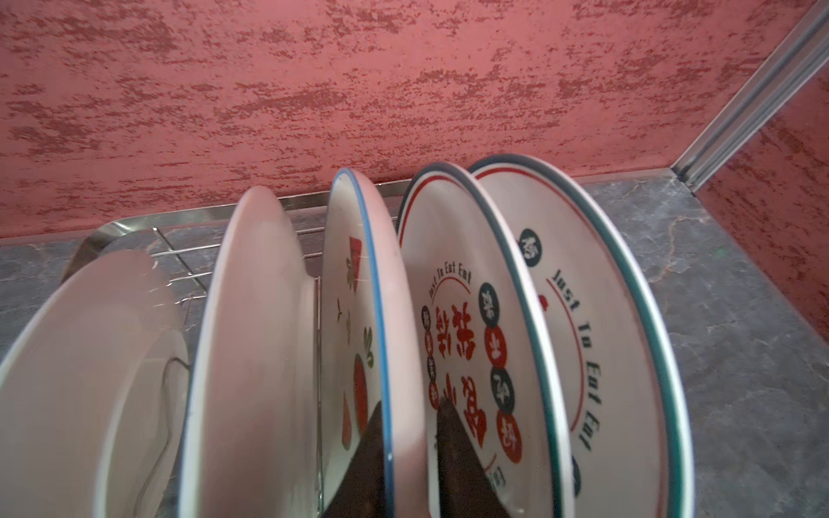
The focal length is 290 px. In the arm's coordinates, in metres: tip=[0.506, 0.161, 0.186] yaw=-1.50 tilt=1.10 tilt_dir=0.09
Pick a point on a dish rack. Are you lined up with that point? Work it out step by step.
Dish rack: pixel (111, 232)
Where the gripper would land, going straight down: (406, 418)
Error right in the picture ≈ -0.219 m
Error up in the picture ≈ 0.124 m
Picture right, in the arm's axes = (cos(yaw), sin(yaw)) = (cos(-1.50), sin(-1.50)) = (0.071, -0.997)
Picture up, in the arm's axes = (-sin(yaw), cos(yaw)) = (0.997, 0.071)
Move = error right × picture right + error up × picture up = -0.219 × (0.071, -0.997) + 0.124 × (0.997, 0.071) = (0.108, 0.227) m
Target = tip + move = (0.506, 0.161) + (0.108, 0.227) = (0.614, 0.388) m
Distance to move = √(0.108² + 0.227²) = 0.251 m
Lined up (within 0.02 m)? 0.251 ≥ 0.02, so no
